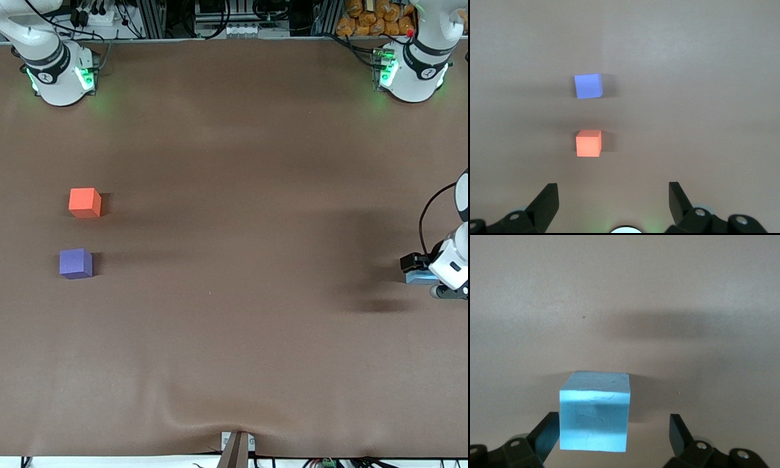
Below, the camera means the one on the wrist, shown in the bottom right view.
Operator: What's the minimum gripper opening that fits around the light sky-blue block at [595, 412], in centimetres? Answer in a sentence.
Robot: The real width of the light sky-blue block at [595, 412] is roughly 6.0cm.
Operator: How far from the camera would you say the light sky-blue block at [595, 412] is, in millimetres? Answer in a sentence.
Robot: The z-distance from the camera to the light sky-blue block at [595, 412] is 165mm.
